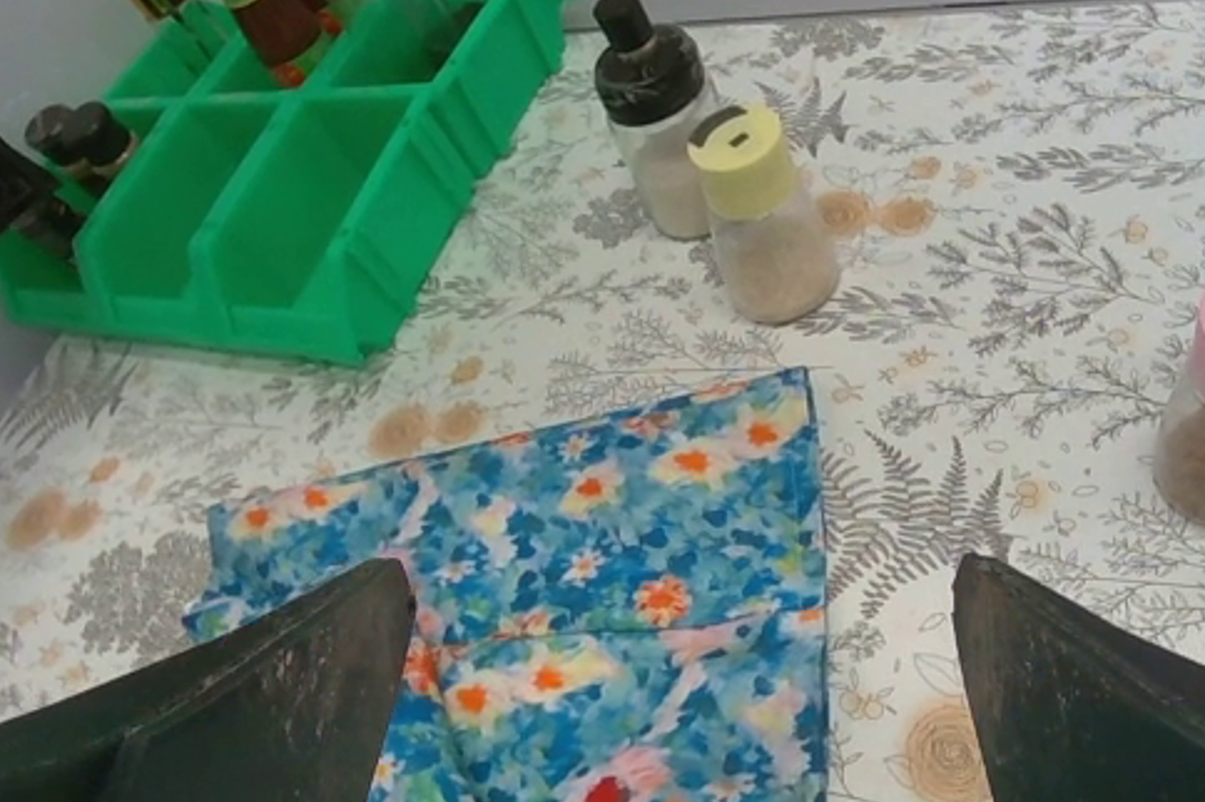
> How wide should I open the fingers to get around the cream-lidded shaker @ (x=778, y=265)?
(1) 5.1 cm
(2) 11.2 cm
1
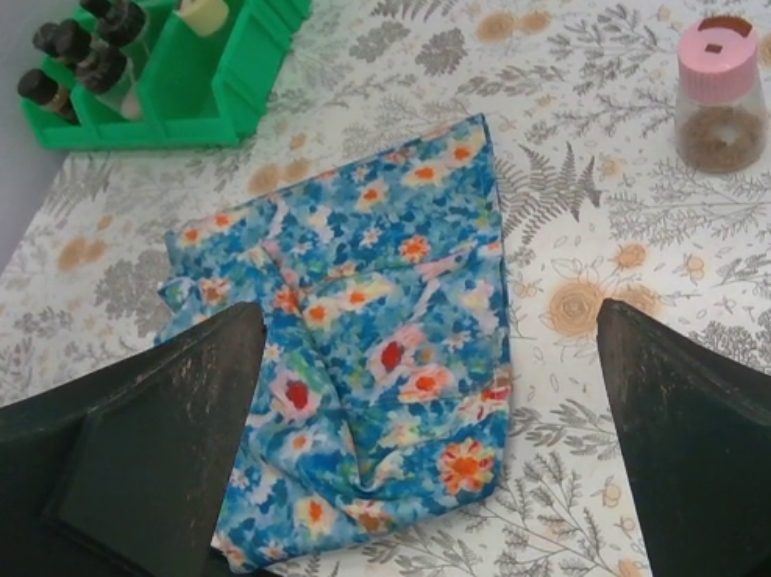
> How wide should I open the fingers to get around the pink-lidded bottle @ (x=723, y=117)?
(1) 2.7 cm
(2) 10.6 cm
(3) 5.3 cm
3
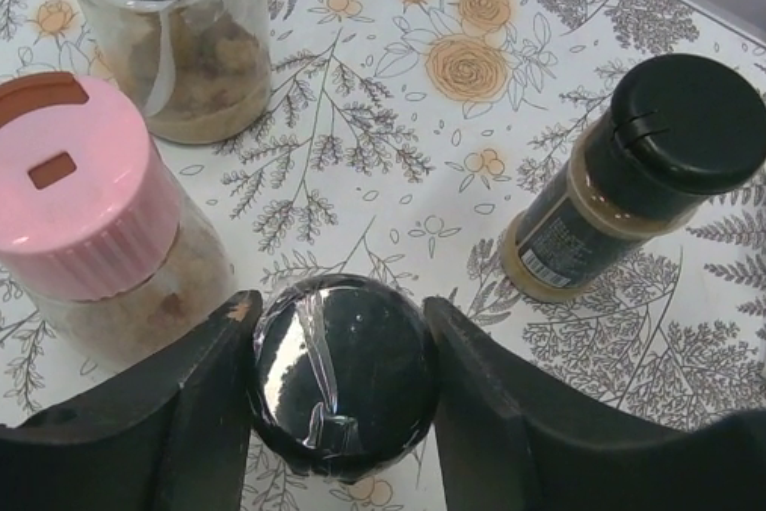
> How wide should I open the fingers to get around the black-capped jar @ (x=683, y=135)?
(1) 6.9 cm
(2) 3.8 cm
2
